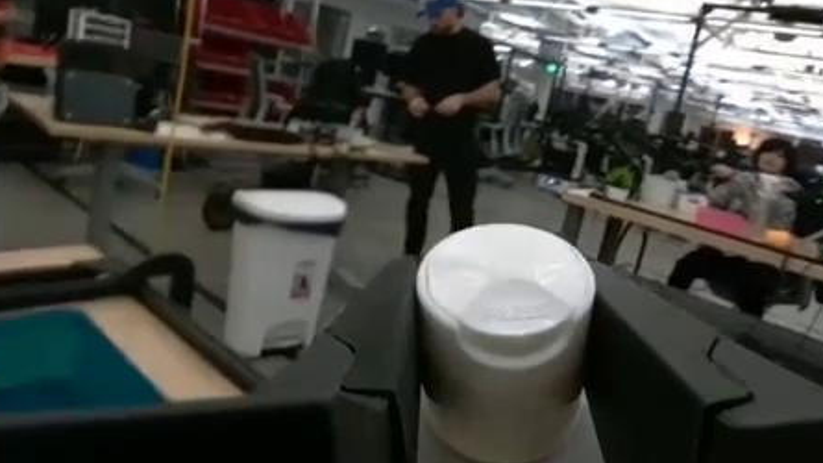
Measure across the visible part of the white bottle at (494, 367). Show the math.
Real size ≈ 3.9 cm
Edge pixels: (481, 461), (514, 224)
Apparent size = √((514 - 481)² + (461 - 224)²) = 239 px
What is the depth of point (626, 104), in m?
5.363
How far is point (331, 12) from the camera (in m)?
5.638
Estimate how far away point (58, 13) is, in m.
4.270
